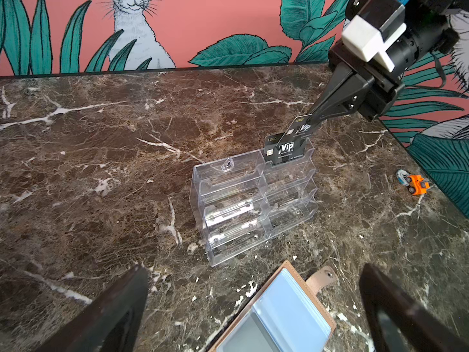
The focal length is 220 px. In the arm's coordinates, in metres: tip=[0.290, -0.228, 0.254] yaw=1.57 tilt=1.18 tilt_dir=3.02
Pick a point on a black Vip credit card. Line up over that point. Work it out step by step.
Black Vip credit card: pixel (299, 130)
Spot straight below the gripper: (198, 320)
Offset right in the picture ≈ 0.103 m
Offset up in the picture ≈ 0.210 m
Picture right, in the arm's axes = (cos(yaw), sin(yaw)) = (cos(1.57), sin(1.57)) = (0.001, 1.000)
Picture up, in the arm's axes = (-sin(yaw), cos(yaw)) = (-1.000, 0.001)
Move = offset right · picture right + offset up · picture up = 0.103 · (0.001, 1.000) + 0.210 · (-1.000, 0.001) = (-0.210, 0.103) m
Goal = tip + move = (0.290, -0.228) + (-0.210, 0.103) = (0.080, -0.125) m
Length of the move = √((-0.210)² + 0.103²) = 0.234 m
Lined up to begin with (within 0.02 m)? 0.234 ≥ 0.02, so no
